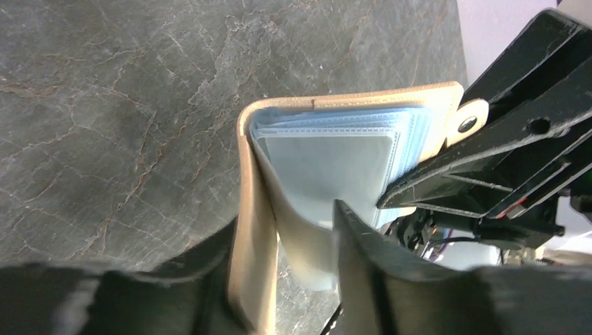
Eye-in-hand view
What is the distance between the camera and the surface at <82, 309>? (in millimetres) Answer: 31 mm
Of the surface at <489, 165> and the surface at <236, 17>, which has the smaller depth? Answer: The surface at <489, 165>
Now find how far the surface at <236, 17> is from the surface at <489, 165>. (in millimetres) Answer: 185 mm
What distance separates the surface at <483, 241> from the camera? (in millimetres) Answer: 378 mm
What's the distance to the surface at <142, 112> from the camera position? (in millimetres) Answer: 168 mm
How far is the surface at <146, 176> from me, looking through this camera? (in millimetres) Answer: 172 mm
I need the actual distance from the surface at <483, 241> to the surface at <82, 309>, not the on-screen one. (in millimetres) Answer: 437 mm
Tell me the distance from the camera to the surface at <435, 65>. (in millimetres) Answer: 456 mm
